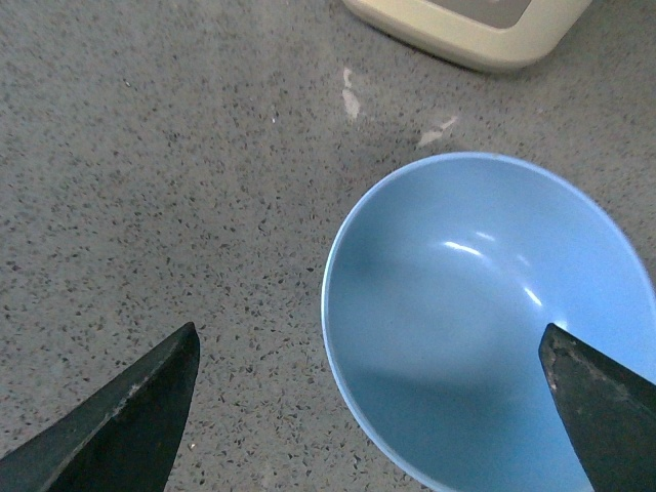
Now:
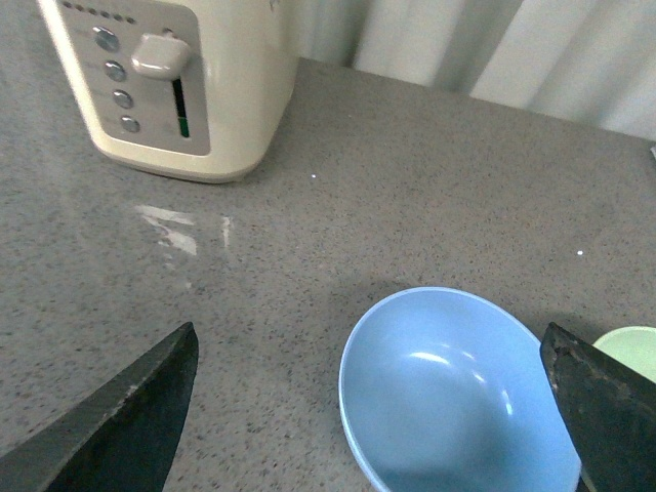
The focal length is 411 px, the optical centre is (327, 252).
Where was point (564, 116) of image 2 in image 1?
out of view
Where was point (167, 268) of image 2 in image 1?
hidden
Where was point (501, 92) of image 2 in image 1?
out of view
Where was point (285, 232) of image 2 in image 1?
[562, 162]
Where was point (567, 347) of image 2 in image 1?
on the gripper
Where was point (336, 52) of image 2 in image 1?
out of view
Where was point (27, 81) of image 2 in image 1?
out of view
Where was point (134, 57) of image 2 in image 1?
out of view
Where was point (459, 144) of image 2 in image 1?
out of view
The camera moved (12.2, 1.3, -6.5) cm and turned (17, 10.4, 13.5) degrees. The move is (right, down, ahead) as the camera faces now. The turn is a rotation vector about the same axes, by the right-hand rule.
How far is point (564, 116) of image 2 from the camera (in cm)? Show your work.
Match in image 1: out of view, so can't triangulate
Estimated depth: about 53.9 cm
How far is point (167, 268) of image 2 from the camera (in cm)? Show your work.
Match in image 1: hidden, so can't triangulate
Estimated depth: about 30.3 cm
